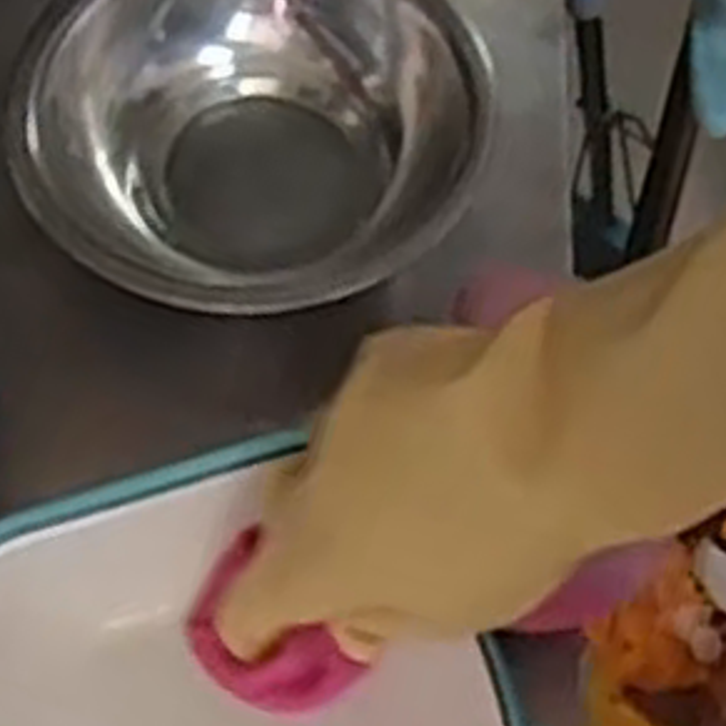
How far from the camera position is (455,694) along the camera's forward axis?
0.531 m

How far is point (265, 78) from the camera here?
676 millimetres

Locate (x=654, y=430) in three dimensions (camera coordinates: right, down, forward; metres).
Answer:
(0.076, 0.018, 0.444)

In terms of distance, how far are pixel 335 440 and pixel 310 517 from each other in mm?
23

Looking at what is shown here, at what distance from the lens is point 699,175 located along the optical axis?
1.083 m

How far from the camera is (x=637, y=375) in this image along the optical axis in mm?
443

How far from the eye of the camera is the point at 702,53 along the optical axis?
2.935 ft

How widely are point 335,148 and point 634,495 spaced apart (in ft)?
0.867

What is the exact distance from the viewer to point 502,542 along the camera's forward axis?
0.467m

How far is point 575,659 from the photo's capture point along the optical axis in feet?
1.831

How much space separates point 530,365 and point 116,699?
18.3 centimetres

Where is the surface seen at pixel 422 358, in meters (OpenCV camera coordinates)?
(0.018, -0.002, 0.502)

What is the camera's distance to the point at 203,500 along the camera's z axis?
55.4 cm

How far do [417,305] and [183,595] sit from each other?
6.05 inches

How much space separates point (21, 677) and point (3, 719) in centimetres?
1.3

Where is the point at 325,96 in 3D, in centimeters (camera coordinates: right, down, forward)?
(-1.5, -10.6, 67.6)

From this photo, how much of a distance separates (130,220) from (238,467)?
0.376 ft

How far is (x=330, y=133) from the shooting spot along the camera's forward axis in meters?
0.671
